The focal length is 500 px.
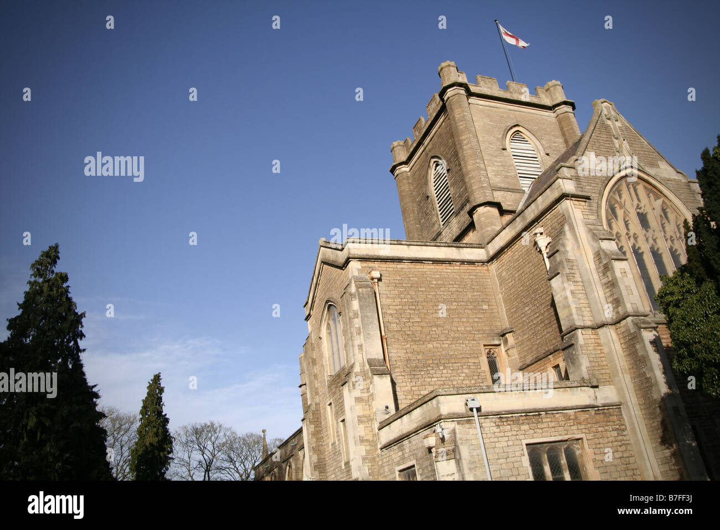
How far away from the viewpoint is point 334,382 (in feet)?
63.8

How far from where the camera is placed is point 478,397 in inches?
505

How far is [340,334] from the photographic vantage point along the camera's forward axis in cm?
1956

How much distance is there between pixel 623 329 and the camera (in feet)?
46.8

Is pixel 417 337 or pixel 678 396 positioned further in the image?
pixel 417 337

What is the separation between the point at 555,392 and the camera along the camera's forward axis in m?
13.5

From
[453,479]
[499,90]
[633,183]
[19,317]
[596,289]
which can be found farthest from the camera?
[499,90]

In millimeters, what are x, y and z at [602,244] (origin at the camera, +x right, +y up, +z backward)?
(7542, 646, -15484)

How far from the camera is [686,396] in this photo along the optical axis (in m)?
13.7

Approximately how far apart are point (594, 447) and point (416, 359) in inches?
241

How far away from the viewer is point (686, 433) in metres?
12.8

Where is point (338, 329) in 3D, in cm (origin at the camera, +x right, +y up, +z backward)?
(-88, -259, -1997)

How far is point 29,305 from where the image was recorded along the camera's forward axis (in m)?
22.5

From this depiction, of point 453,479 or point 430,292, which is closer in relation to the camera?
point 453,479

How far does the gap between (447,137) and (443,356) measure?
13739 millimetres

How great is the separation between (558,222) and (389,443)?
9.03 metres

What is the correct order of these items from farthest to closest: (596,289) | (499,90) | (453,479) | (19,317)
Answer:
(499,90), (19,317), (596,289), (453,479)

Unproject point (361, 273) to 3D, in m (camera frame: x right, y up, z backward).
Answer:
(0.07, -0.32, -18.27)

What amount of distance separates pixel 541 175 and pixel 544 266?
7.84 meters

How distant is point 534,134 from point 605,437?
1825cm

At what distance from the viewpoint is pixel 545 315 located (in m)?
17.0

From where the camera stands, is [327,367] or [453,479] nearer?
[453,479]

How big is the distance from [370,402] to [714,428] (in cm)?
971
